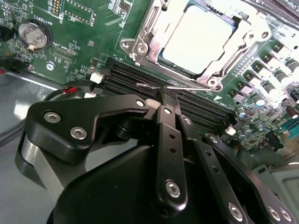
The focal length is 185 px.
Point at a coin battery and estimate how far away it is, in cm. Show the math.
Pixel: (34, 34)
Edge pixels: (21, 40), (47, 27)
Apparent size = sqrt((47 - 21)^2 + (40 - 27)^2) = 29 px
True size ≈ 2.3 cm
Depth = focal length * true size / apparent size = 185 * 2.3 / 29 = 14.7 cm
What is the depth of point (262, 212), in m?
0.078
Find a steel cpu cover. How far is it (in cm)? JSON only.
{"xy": [150, 29], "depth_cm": 13.4}
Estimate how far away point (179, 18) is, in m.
0.128
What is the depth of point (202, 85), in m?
0.172
